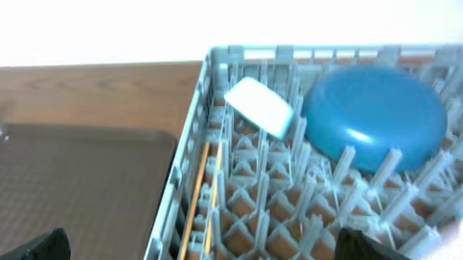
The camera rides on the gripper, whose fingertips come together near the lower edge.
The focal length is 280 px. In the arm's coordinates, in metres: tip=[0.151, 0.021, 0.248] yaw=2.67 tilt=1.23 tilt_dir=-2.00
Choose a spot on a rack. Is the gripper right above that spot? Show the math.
Rack: at (182, 169)
Going straight down, the gripper lands: below the image
Offset right in the image: about -0.039 m
Offset up in the image: about 0.192 m
Image right, in the arm's axes = (cos(yaw), sin(yaw)) = (cos(2.67), sin(2.67)) = (-0.891, 0.454)
Image up, in the arm's axes = (-sin(yaw), cos(yaw)) = (-0.454, -0.891)
Move = offset right * image right + offset up * image up = -0.039 * (-0.891, 0.454) + 0.192 * (-0.454, -0.891) = (-0.052, -0.189) m
Target = tip + move = (0.151, 0.021) + (-0.052, -0.189) = (0.099, -0.168) m
Length of the move = sqrt((-0.052)^2 + (-0.189)^2) = 0.196 m
Lined up (within 0.02 m)? 0.196 >= 0.02, so no
